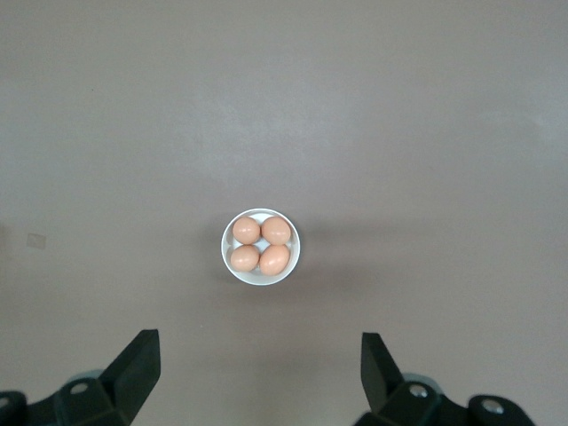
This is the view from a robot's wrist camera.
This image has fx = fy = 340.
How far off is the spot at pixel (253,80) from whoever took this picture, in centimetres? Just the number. 53.7
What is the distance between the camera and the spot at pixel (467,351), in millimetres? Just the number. 597
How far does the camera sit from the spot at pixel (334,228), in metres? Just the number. 0.568
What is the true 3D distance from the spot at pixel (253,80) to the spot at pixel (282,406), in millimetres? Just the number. 554
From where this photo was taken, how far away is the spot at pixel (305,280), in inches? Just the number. 22.7
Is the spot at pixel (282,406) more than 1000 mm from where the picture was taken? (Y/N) N
